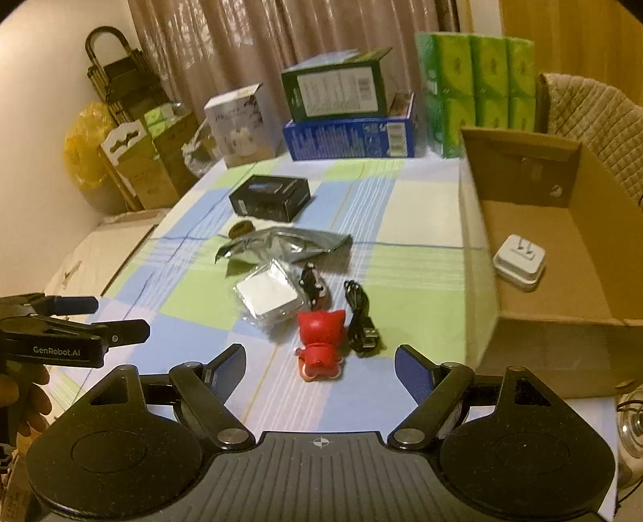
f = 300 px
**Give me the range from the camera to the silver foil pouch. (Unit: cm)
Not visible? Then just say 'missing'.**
The camera is 40 centimetres from the silver foil pouch.

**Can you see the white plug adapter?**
yes

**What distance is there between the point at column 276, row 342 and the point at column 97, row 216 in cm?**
roughly 178 centimetres

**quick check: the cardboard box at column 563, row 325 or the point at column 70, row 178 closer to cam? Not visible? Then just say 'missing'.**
Should be the cardboard box at column 563, row 325.

